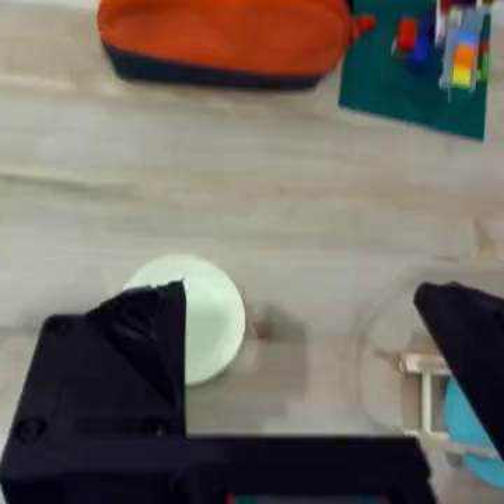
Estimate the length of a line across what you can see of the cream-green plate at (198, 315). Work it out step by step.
Actual span ~ 11.7 cm
Edges: (158, 256), (230, 365)
Span in the image = sqrt((230 - 158)**2 + (365 - 256)**2) = 131 px
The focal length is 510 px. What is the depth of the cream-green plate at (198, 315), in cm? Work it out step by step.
Depth = focal length * actual span / span in the image = 510 * 11.7 / 131 = 45.5 cm
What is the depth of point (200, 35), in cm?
45.6
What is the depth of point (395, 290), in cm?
49.2
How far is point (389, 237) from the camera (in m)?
0.50
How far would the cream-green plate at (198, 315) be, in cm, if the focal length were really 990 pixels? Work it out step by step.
Depth = focal length * actual span / span in the image = 990 * 11.7 / 131 = 88.4 cm
